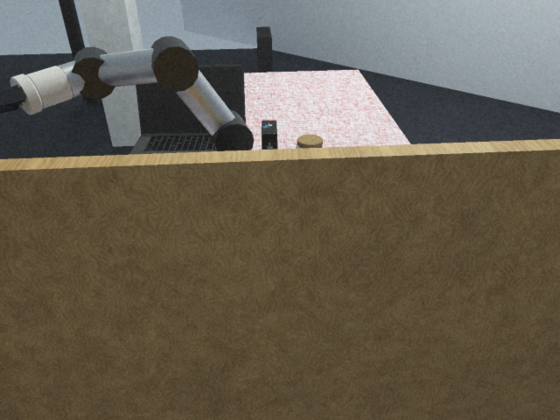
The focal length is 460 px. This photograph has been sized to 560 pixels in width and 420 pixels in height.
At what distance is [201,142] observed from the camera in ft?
4.727

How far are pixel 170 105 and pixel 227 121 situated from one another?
0.515 m

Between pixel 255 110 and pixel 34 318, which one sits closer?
pixel 34 318

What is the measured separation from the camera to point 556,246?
0.427 meters

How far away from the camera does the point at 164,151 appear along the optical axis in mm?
1387

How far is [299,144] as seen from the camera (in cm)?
121.3

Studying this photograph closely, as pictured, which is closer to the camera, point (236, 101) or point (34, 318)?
point (34, 318)

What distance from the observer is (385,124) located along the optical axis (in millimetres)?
1574

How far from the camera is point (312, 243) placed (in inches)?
16.08

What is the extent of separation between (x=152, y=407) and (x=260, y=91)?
1536 millimetres

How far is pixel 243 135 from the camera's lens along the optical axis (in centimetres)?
104.5

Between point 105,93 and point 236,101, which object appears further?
point 236,101

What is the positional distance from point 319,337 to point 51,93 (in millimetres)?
787

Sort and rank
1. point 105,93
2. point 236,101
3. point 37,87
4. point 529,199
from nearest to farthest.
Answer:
point 529,199 → point 37,87 → point 105,93 → point 236,101

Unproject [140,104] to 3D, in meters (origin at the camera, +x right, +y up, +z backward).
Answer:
(-0.448, 0.339, -1.473)

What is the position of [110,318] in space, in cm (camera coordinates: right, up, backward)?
(-16.4, -10.4, -44.3)

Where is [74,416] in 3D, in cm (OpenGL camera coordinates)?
(-23.4, -23.6, -52.3)

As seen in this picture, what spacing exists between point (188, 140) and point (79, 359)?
3.454 ft

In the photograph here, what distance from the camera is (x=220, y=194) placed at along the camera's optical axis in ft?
1.231

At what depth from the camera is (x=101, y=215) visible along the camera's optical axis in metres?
0.379

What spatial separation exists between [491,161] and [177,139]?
120.9 centimetres

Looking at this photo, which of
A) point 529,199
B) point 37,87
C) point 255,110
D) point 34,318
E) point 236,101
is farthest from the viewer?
point 255,110

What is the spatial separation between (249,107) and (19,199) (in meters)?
1.419
